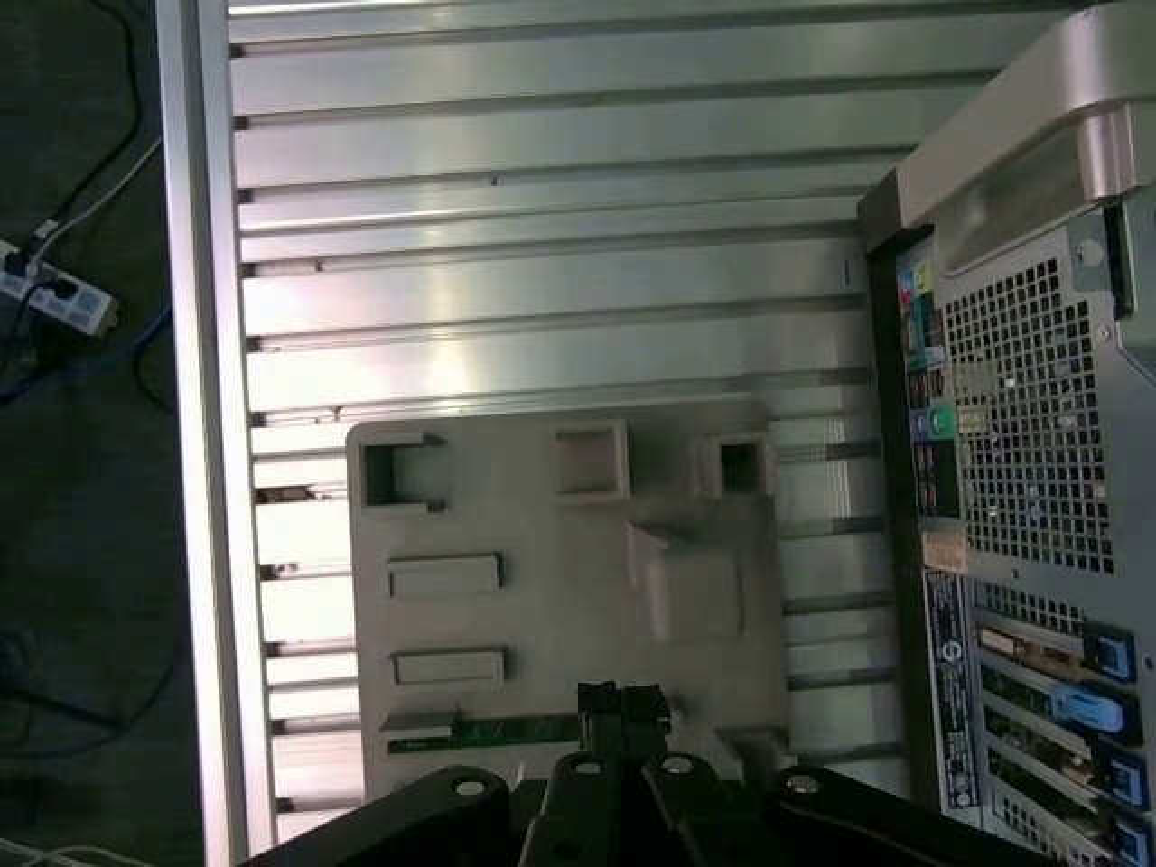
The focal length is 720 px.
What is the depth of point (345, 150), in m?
0.377
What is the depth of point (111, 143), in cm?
120.6
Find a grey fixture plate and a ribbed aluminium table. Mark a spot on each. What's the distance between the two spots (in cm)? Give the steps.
Grey fixture plate: pixel (542, 504), depth ≈ 36.5 cm
Ribbed aluminium table: pixel (542, 235), depth ≈ 37.8 cm
Difference in the image plane ≈ 14.1 cm
Depth difference = 37.8 - 36.5 = 1.3 cm
Distance = sqrt(difference in the image plane^2 + depth difference^2) = sqrt(14.1^2 + 1.3^2) = 14.2 cm
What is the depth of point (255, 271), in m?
0.378
